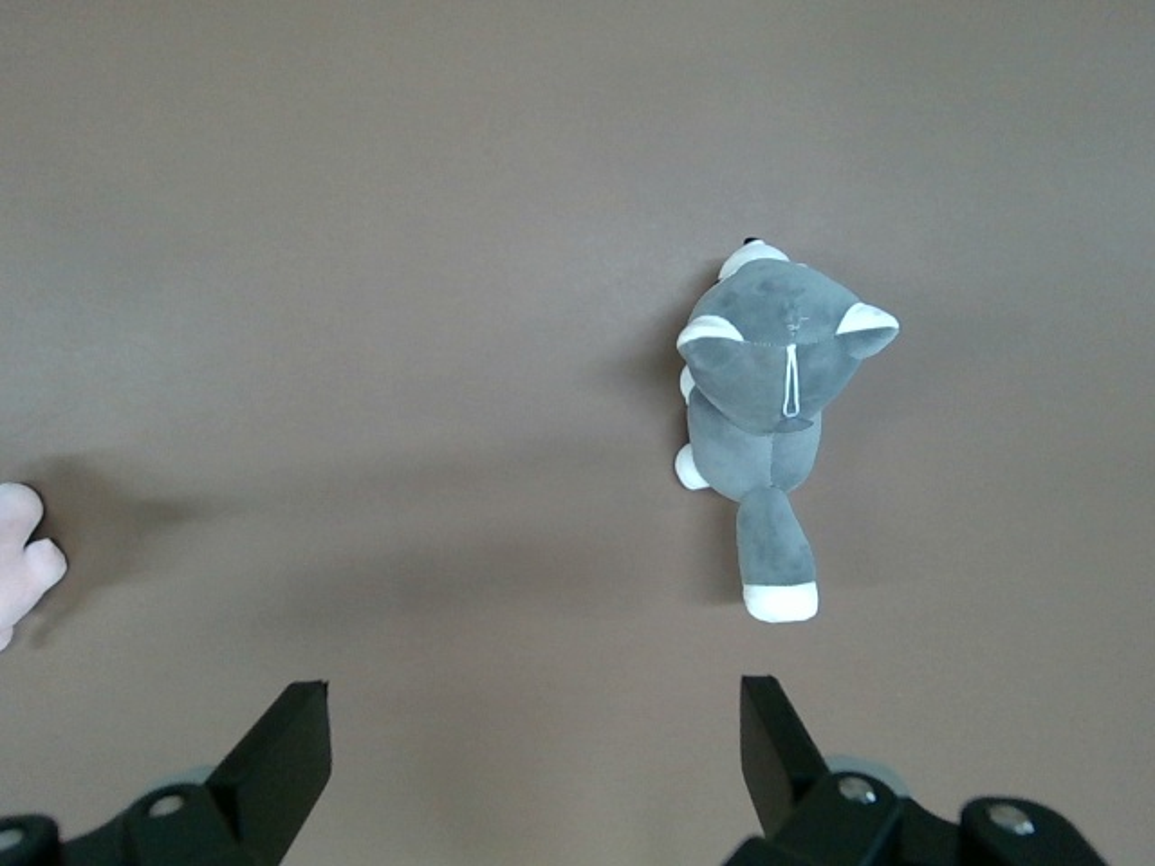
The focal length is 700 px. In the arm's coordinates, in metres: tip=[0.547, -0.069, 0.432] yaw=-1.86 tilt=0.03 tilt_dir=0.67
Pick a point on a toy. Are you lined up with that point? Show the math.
Toy: at (776, 338)
Going straight down, the gripper lands at: (575, 454)
Error right in the picture ≈ 0.130 m
Error up in the picture ≈ 0.091 m
Picture right, in the arm's axes = (cos(yaw), sin(yaw)) = (cos(-1.86), sin(-1.86)) = (-0.285, -0.958)
Picture up, in the arm's axes = (-sin(yaw), cos(yaw)) = (0.958, -0.285)
Move = error right × picture right + error up × picture up = 0.130 × (-0.285, -0.958) + 0.091 × (0.958, -0.285) = (0.050, -0.150) m
Target = tip + move = (0.547, -0.069) + (0.050, -0.150) = (0.597, -0.219) m
Length of the move = √(0.050² + (-0.150)²) = 0.158 m
Lined up (within 0.02 m)? 0.158 ≥ 0.02, so no
